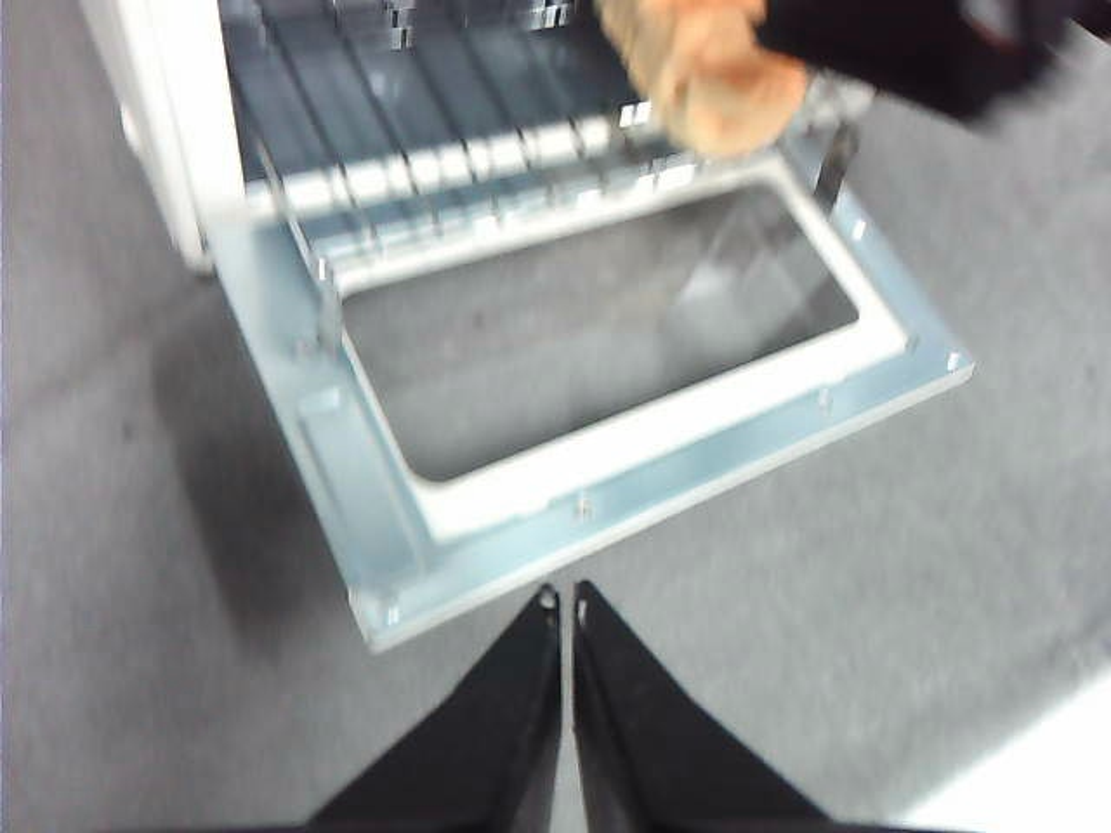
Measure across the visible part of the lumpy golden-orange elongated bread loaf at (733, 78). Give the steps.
True size ~ 7.0 cm
Opposite edges: (631, 78), (806, 78)
Size in pixels = 806 - 631 = 175 px
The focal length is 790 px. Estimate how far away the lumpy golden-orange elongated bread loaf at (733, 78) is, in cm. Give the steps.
Depth = focal length * true size / size in pixels = 790 * 7.0 / 175 = 31.6 cm
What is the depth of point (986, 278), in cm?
45.9
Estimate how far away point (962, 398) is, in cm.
41.4
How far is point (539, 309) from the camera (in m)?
0.369
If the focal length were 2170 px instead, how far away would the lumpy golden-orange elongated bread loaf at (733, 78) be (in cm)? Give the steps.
Depth = focal length * true size / size in pixels = 2170 * 7.0 / 175 = 86.8 cm
